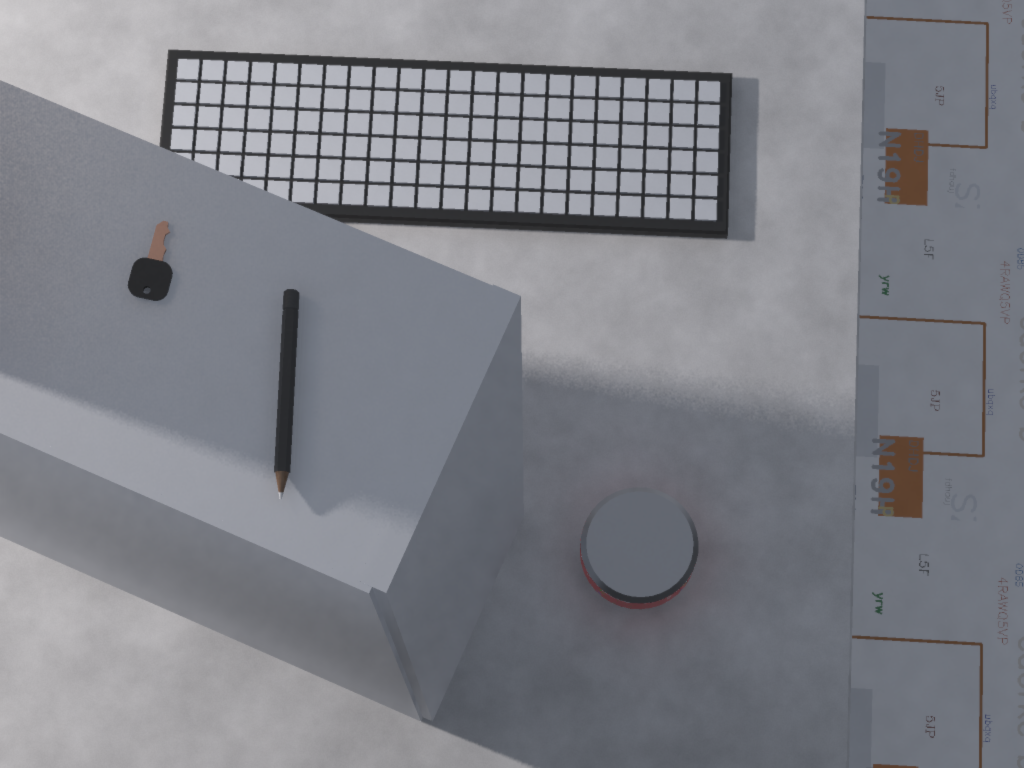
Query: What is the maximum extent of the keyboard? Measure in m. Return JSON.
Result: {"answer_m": 0.43}
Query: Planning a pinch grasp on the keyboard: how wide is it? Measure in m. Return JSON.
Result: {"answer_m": 0.13}
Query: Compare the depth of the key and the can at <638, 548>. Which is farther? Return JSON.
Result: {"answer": "can"}
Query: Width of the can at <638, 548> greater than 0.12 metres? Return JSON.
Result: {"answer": false}
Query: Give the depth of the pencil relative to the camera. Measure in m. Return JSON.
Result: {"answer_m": 1.18}
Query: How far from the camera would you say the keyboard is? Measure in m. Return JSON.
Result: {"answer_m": 1.81}
